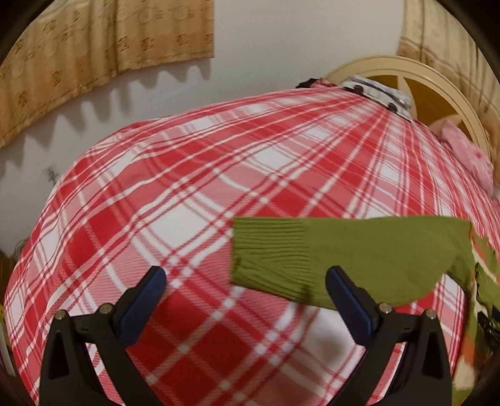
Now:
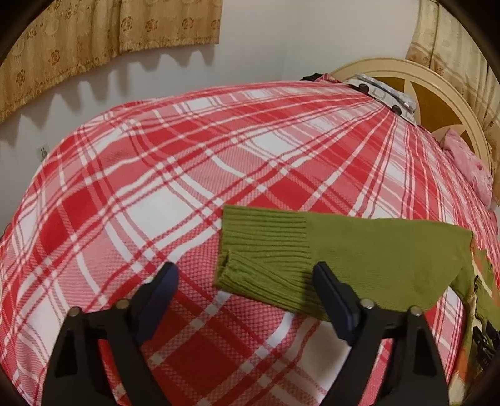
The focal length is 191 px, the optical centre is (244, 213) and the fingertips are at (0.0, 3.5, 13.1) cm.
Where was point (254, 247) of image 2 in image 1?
[261, 250]
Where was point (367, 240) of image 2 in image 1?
[360, 238]
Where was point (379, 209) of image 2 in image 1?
[373, 210]
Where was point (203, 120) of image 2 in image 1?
[208, 140]
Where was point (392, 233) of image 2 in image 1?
[386, 230]
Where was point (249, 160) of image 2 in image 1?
[252, 175]
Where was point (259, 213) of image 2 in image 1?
[264, 221]
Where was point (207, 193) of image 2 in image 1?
[218, 207]
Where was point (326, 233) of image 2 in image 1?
[321, 235]
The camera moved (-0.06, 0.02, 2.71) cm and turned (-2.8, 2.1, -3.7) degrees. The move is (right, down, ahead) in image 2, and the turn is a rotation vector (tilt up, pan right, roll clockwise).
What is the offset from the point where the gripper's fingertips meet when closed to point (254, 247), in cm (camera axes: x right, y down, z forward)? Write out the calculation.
Match in image 1: (261, 250)
Lens distortion: small
Corrected for the turn = (261, 250) rotated by (2.8, -2.1, 3.7) degrees = (252, 241)
Disparity in y = 241 - 247 = -6 px, too small to triangulate
Estimated depth ~ 12.6 cm
Right of the camera = (x - centre x) * depth / focal length = (254 - 244) * 12.6 / 191 = 0.7 cm
Down from the camera = (y - centre y) * depth / focal length = (247 - 213) * 12.6 / 191 = 2.2 cm
Offset = (right, down, depth) - fingertips = (0.7, 2.2, 12.6) - (0.0, 3.5, 13.1) = (0.7, -1.3, -0.5) cm
Between the fingers? maybe
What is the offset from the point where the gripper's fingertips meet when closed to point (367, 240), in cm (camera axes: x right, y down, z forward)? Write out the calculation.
Match in image 1: (360, 238)
Lens distortion: too large to triangulate
Estimated depth ~ 13.8 cm
Right of the camera ~ 10.5 cm
Down from the camera ~ 2.3 cm
Offset = (right, down, depth) - fingertips = (10.5, 2.3, 13.8) - (0.0, 3.5, 13.1) = (10.5, -1.2, 0.7) cm
Between the fingers? no
